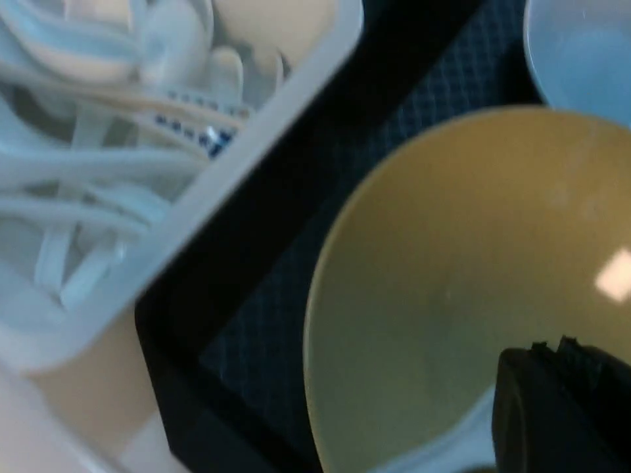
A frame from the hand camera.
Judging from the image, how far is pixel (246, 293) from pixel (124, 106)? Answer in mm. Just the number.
119
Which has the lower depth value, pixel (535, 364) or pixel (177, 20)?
pixel (535, 364)
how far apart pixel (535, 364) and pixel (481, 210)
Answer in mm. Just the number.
212
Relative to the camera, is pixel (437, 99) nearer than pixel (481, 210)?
no
